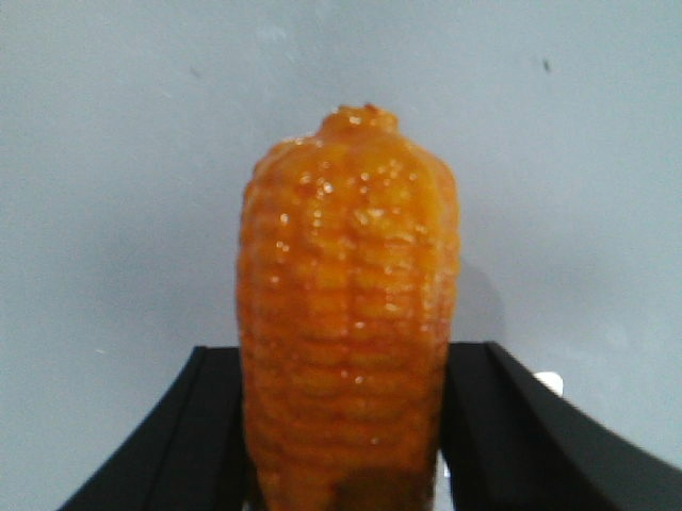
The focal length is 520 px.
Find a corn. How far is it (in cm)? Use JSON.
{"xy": [348, 258], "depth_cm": 8.2}
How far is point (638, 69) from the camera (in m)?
0.140
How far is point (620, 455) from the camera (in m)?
0.074
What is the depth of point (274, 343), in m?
0.085
